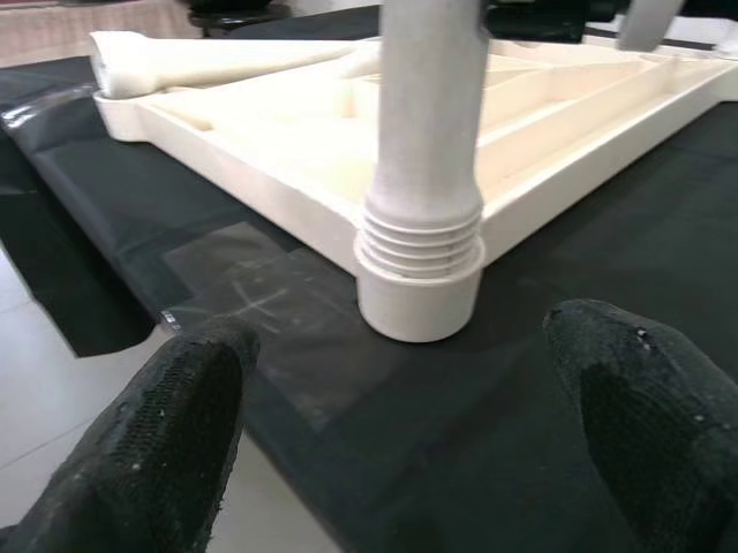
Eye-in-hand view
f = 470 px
depth of pixel (180, 351) = 7.7 cm
the socket at (418, 289) depth (from camera) = 16.2 cm
true distance pixel (536, 243) to pixel (616, 315) = 14.9 cm
front-most of pixel (182, 376), pixel (403, 89) = pixel (182, 376)
pixel (536, 243) depth (from camera) = 22.6 cm
pixel (708, 372) depth from viewpoint = 6.6 cm
camera range to pixel (168, 421) = 6.6 cm
